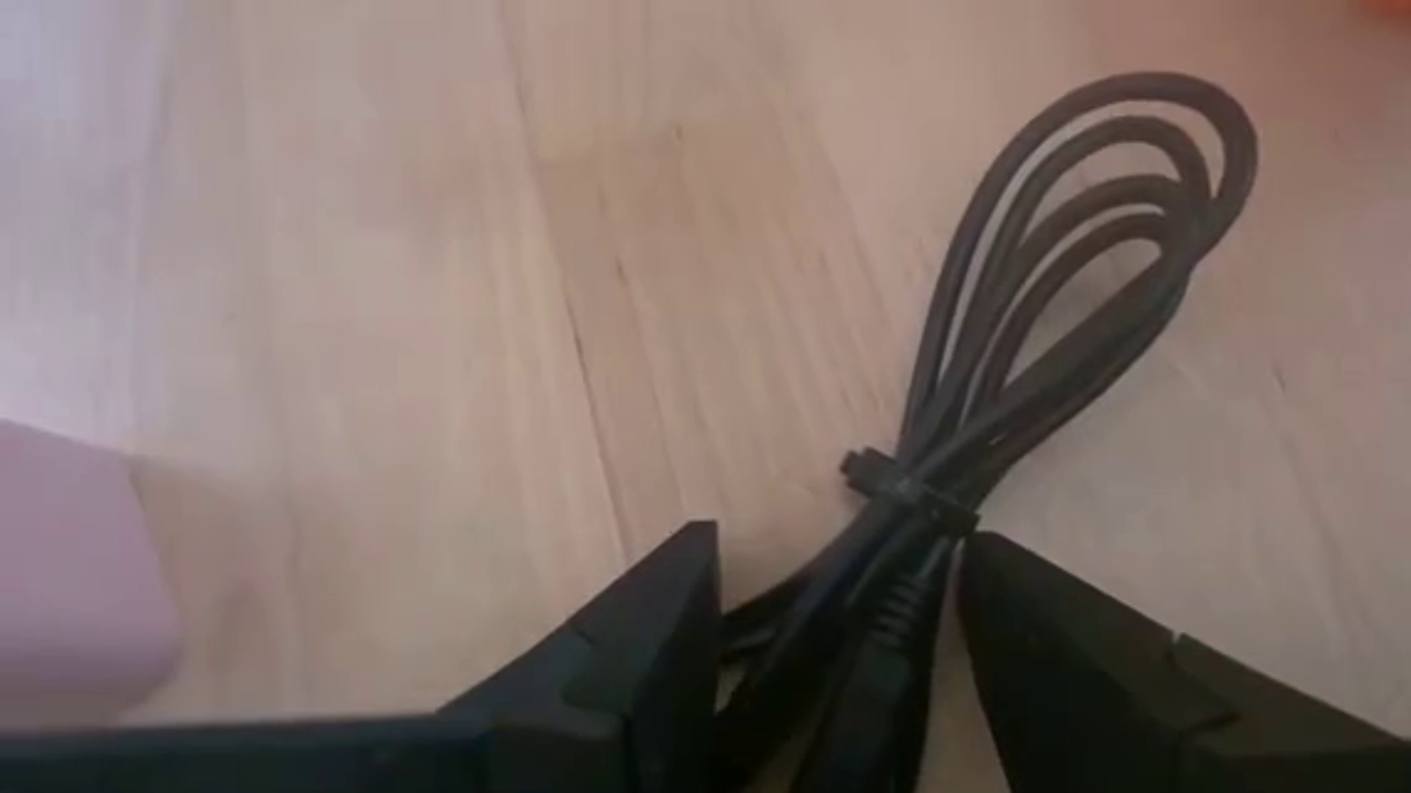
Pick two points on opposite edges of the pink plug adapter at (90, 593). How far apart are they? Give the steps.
Actual span ≈ 3.4 cm
Edges: (90, 445), (90, 715)
Span in the image = 715 − 445 = 270 px
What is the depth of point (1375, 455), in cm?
9.8
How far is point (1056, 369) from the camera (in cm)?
9.8
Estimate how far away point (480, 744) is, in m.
0.037
